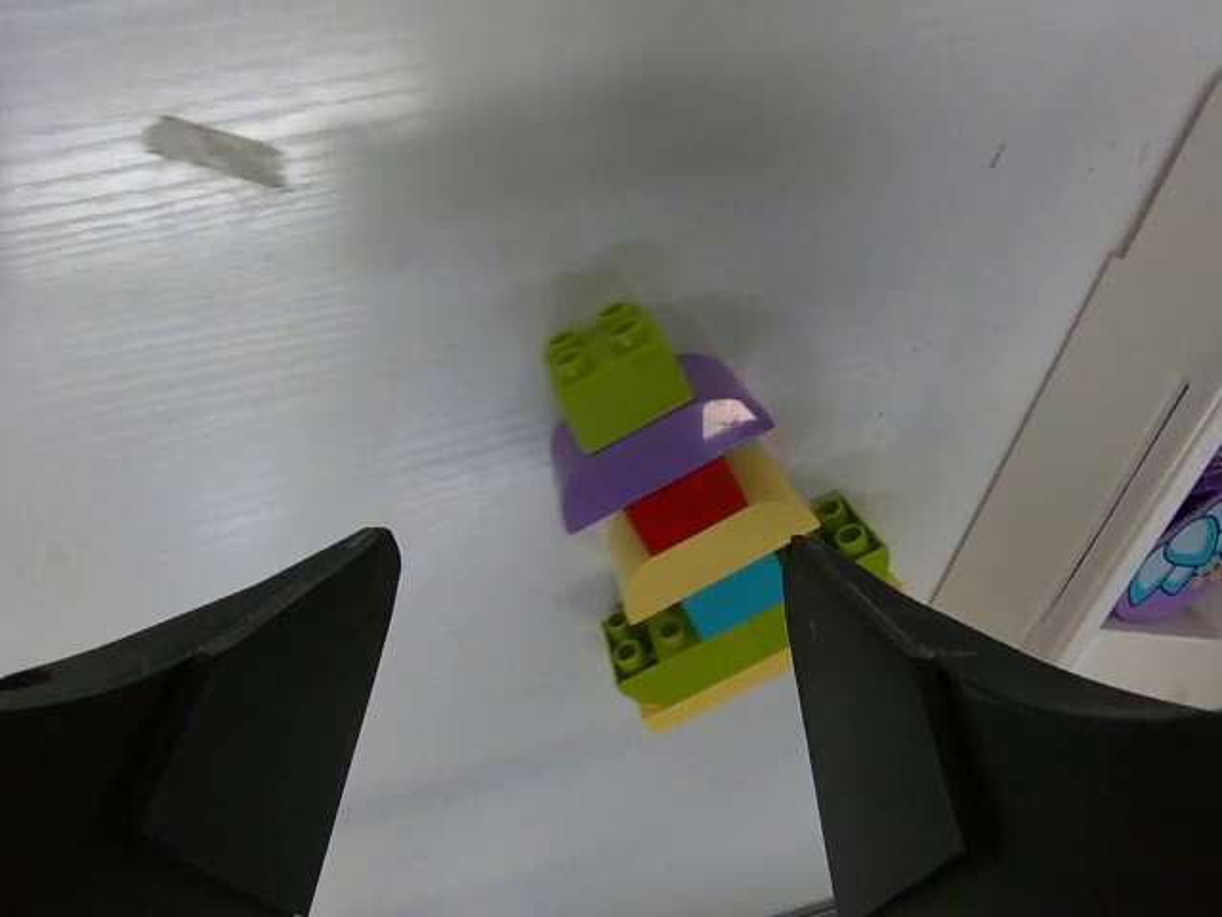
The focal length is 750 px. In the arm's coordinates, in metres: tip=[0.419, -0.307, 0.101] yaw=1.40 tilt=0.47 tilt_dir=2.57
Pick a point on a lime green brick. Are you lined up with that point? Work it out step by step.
Lime green brick: pixel (617, 373)
Where the gripper would land: (539, 405)
Offset right in the image ≈ 0.017 m
Offset up in the image ≈ 0.019 m
Image right, in the arm's axes = (cos(yaw), sin(yaw)) = (cos(1.40), sin(1.40)) = (0.170, 0.985)
Image up, in the arm's axes = (-sin(yaw), cos(yaw)) = (-0.985, 0.170)
Move = offset right × image right + offset up × image up = 0.017 × (0.170, 0.985) + 0.019 × (-0.985, 0.170) = (-0.016, 0.020) m
Goal = tip + move = (0.419, -0.307) + (-0.016, 0.020) = (0.403, -0.287) m
Distance to move = √((-0.016)² + 0.020²) = 0.026 m
Lined up (within 0.02 m)? 0.026 ≥ 0.02, so no
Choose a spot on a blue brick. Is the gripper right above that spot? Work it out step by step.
Blue brick: pixel (739, 597)
Where the gripper would land: (539, 405)
Offset right in the image ≈ 0.056 m
Offset up in the image ≈ -0.055 m
Image right, in the arm's axes = (cos(yaw), sin(yaw)) = (cos(1.40), sin(1.40)) = (0.170, 0.985)
Image up, in the arm's axes = (-sin(yaw), cos(yaw)) = (-0.985, 0.170)
Move = offset right × image right + offset up × image up = 0.056 × (0.170, 0.985) + (-0.055) × (-0.985, 0.170) = (0.064, 0.046) m
Goal = tip + move = (0.419, -0.307) + (0.064, 0.046) = (0.483, -0.261) m
Distance to move = √(0.064² + 0.046²) = 0.079 m
Lined up (within 0.02 m)? 0.079 ≥ 0.02, so no
